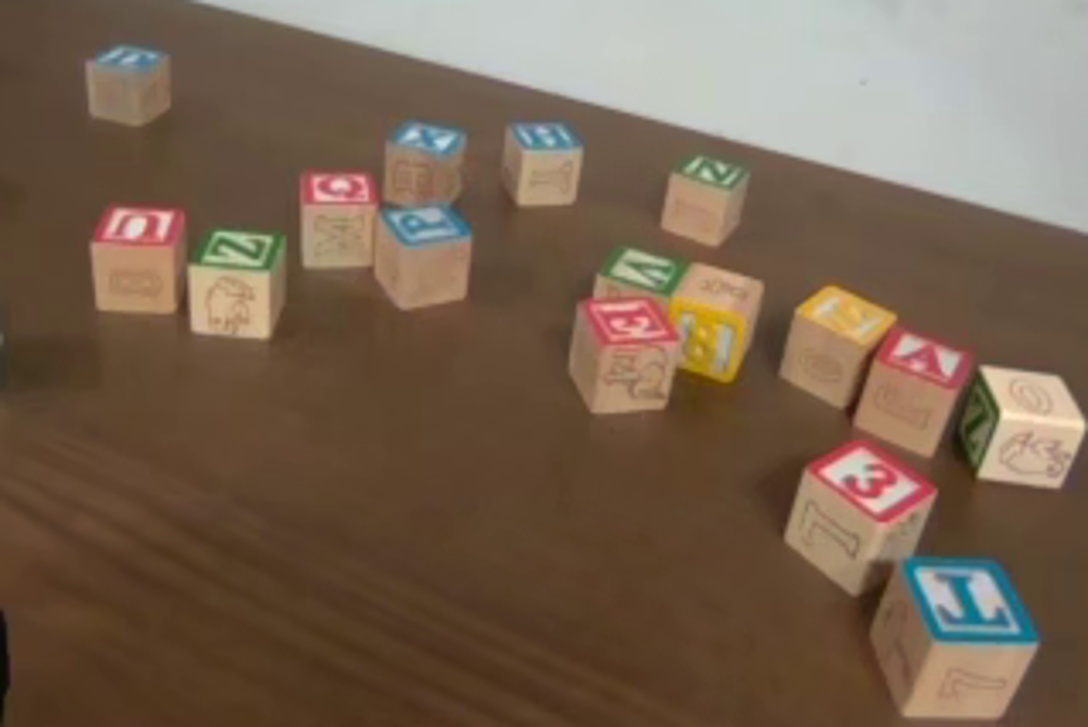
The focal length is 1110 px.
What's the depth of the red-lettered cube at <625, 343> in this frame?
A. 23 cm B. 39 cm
B. 39 cm
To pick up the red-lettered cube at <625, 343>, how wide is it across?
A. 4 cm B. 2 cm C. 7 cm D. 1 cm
A. 4 cm
